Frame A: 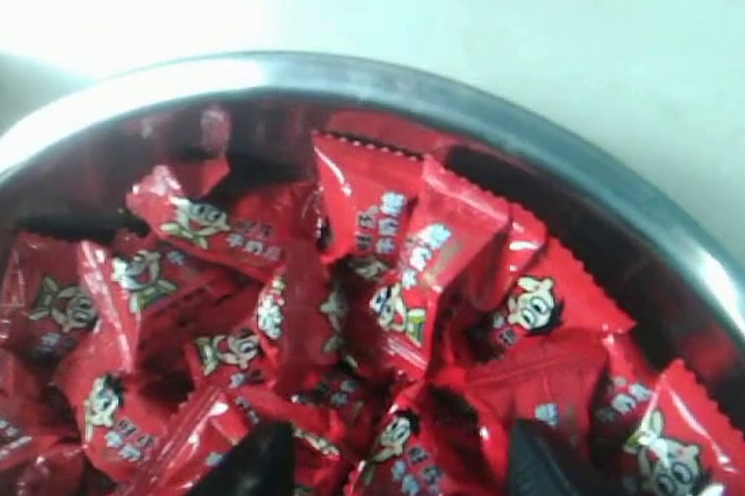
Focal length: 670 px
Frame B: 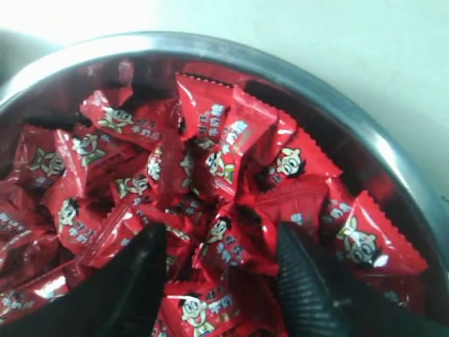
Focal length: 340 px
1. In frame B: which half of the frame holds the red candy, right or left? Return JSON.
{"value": "right"}
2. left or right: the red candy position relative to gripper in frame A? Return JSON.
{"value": "right"}
